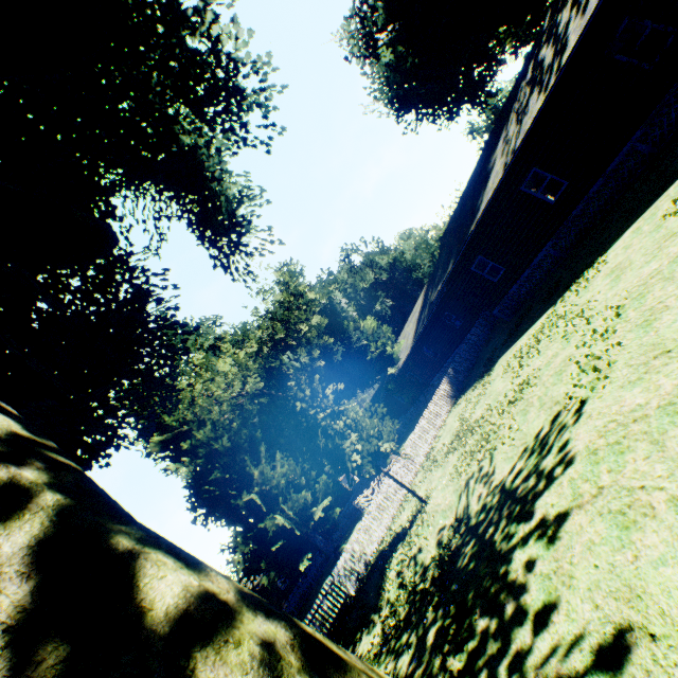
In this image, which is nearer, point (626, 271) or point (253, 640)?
point (253, 640)

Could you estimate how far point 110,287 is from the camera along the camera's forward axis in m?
17.9

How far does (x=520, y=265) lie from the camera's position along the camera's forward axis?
18.0 m

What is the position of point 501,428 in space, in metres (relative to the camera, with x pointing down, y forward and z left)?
(2.69, 10.20, -4.89)

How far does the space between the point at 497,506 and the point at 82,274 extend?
1988cm

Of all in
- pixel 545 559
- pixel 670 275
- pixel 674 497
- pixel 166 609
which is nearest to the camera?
pixel 166 609

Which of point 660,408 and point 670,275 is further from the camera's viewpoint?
point 670,275

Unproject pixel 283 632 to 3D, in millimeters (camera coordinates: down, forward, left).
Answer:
(1675, 1932, 317)

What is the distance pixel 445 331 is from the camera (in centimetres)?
2941

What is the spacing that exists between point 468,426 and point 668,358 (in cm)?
914

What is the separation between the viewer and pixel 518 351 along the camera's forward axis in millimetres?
13977

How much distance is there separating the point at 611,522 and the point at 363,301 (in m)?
41.9

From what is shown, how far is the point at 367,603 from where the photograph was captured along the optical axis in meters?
12.2

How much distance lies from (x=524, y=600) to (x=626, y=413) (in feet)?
10.4

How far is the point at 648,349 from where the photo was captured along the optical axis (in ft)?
18.8

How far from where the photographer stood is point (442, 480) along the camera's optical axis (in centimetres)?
1280

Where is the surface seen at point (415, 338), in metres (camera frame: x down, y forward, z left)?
(-0.05, 30.39, -6.89)

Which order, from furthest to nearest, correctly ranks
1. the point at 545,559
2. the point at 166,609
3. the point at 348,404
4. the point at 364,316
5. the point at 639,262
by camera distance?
the point at 364,316
the point at 348,404
the point at 639,262
the point at 545,559
the point at 166,609

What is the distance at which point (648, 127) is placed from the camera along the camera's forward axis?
12234 millimetres

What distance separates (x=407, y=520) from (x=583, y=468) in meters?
10.2

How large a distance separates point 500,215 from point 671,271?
11.6m

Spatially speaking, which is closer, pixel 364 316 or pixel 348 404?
pixel 348 404

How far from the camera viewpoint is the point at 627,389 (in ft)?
18.4
